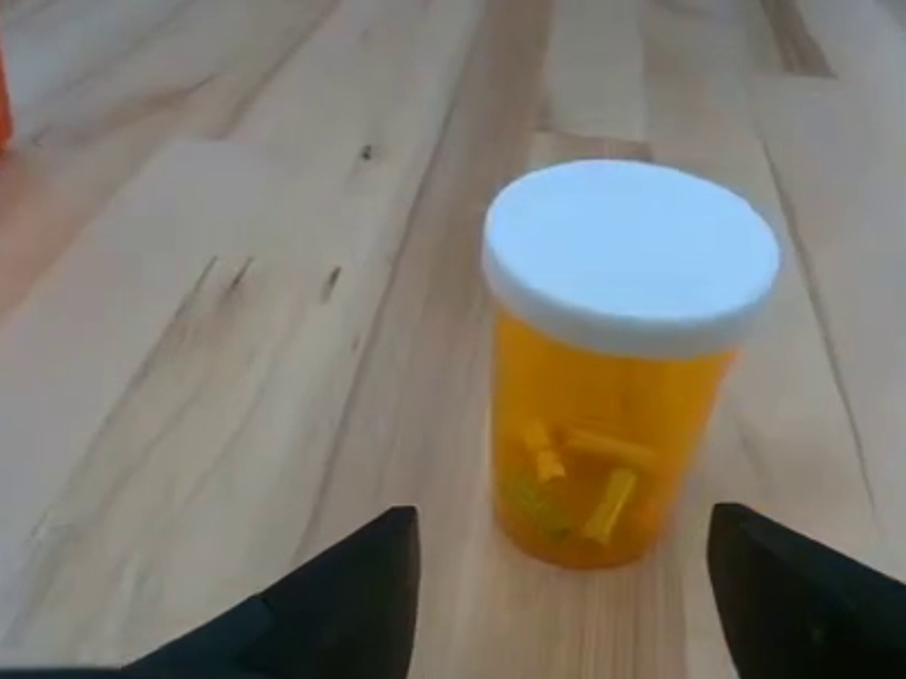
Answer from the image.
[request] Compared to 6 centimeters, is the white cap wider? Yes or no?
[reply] No
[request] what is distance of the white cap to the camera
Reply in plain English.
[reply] Its depth is about 10.1 centimeters.
